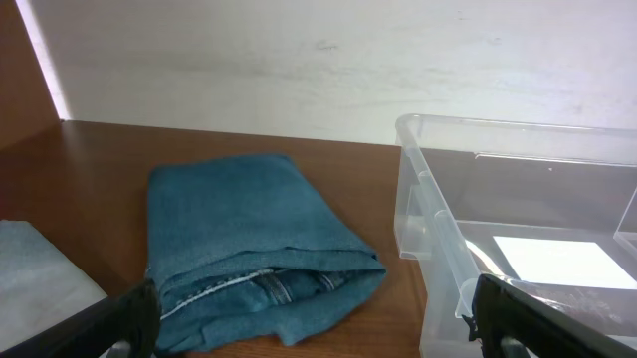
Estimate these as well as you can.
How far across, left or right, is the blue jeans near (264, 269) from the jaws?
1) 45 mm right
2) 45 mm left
2)
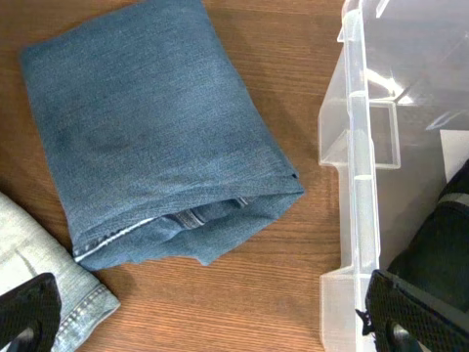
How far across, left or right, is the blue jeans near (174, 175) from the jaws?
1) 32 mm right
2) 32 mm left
2)
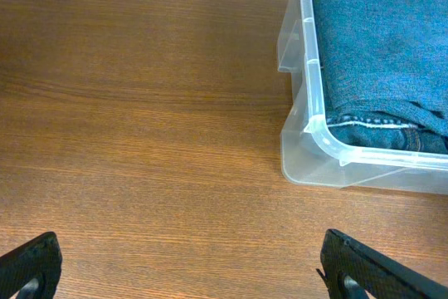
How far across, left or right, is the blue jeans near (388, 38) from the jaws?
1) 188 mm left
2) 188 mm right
2)
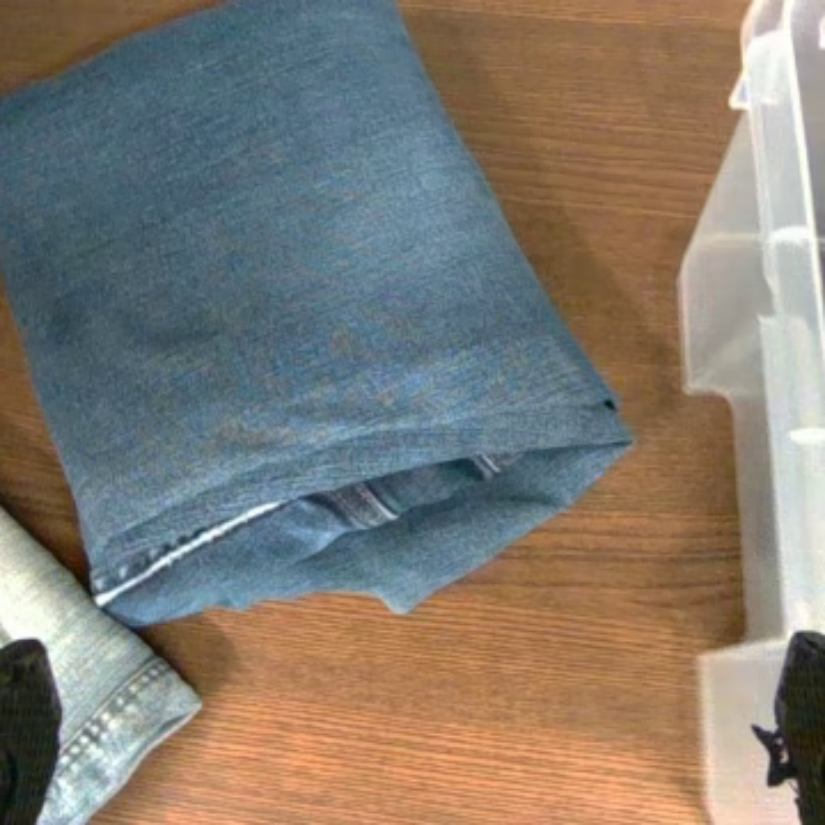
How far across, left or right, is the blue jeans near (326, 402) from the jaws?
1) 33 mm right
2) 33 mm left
2)
